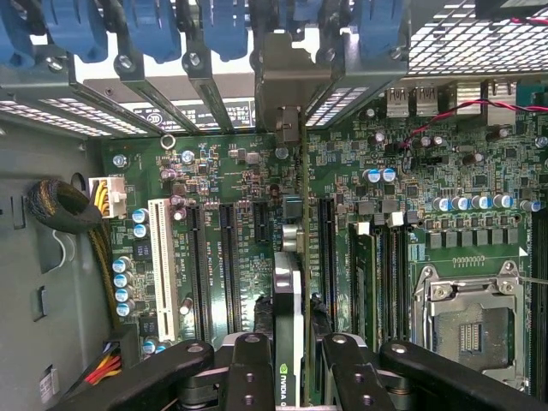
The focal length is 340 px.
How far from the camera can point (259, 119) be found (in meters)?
0.18

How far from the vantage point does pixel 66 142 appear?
0.591 feet

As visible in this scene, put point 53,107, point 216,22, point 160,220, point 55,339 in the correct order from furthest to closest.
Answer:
point 160,220
point 55,339
point 53,107
point 216,22

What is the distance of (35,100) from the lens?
0.11 metres

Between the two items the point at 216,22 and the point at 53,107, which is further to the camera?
the point at 53,107

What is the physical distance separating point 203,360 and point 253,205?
0.421ft

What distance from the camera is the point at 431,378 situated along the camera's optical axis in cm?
8.6

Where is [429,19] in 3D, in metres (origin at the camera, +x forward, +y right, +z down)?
(0.111, 0.052, -0.063)

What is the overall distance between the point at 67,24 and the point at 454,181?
0.22m

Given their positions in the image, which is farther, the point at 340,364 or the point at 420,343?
the point at 420,343

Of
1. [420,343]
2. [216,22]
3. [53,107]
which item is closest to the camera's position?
[216,22]

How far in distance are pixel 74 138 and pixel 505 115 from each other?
0.797 ft

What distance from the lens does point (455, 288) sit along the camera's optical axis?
22.1cm

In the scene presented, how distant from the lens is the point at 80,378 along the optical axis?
0.17 m

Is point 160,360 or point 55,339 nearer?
point 160,360

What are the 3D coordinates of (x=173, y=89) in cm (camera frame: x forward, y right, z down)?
(11.7, -3.5, -4.2)

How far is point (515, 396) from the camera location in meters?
0.07

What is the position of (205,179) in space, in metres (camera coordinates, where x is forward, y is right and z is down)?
(0.211, -0.043, -0.019)

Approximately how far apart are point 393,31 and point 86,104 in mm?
106

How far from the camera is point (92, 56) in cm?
9.4

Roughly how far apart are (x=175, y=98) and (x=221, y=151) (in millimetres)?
81

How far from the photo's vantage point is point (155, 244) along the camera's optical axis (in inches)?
7.97

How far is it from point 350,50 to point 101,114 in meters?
0.10
